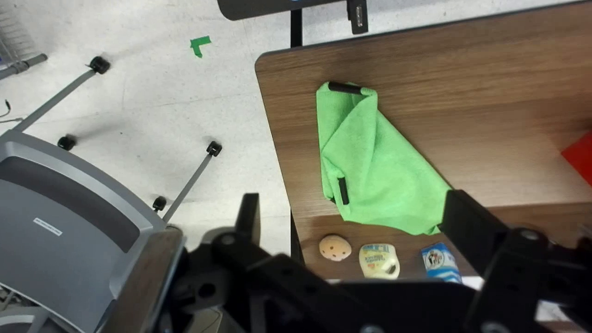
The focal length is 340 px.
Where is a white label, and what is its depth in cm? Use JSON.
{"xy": [47, 226], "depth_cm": 90.1}
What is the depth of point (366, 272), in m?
0.578
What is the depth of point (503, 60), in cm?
41.1
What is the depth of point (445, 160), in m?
0.498
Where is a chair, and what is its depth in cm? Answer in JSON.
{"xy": [56, 273], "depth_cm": 88.8}
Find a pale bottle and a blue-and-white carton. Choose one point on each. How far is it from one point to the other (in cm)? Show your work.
Pale bottle: pixel (379, 260), depth ~ 58.3 cm
Blue-and-white carton: pixel (441, 263), depth ~ 56.2 cm
Offset across the image ~ 9.9 cm
Depth offset = 58.3 - 56.2 = 2.1 cm
Straight-line distance = sqrt(offset across the image**2 + depth offset**2) = sqrt(9.9**2 + 2.1**2) = 10.1 cm
